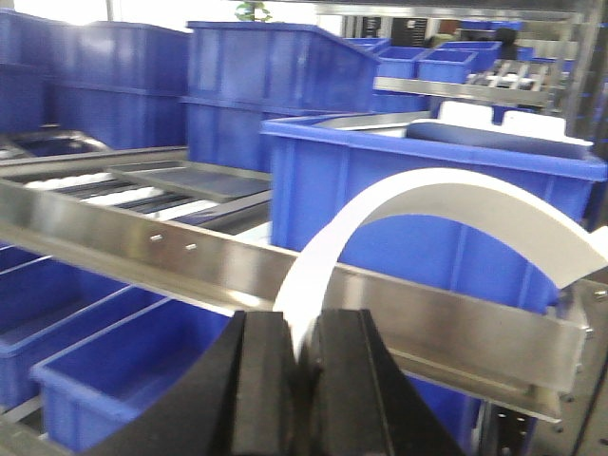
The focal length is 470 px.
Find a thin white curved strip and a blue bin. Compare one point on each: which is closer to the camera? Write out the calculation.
Thin white curved strip: at (471, 199), depth: about 18.8 cm
Blue bin: at (286, 66), depth: about 96.2 cm
Comparison: 18.8 < 96.2
Closer: thin white curved strip
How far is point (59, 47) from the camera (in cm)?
124.4
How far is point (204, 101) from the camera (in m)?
1.044
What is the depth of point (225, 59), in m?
1.009
